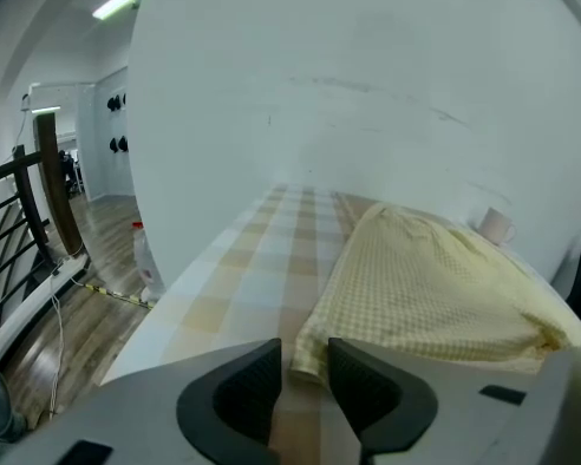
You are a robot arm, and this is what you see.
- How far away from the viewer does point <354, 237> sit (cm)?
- It's 25.0 cm away.
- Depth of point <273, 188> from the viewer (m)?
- Approximately 0.450 m.
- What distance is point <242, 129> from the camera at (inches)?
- 17.7 in.
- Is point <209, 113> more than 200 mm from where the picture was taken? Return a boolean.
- true
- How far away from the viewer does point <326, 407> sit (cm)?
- Maybe 6.9 cm.
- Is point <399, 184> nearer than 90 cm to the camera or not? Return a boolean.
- true
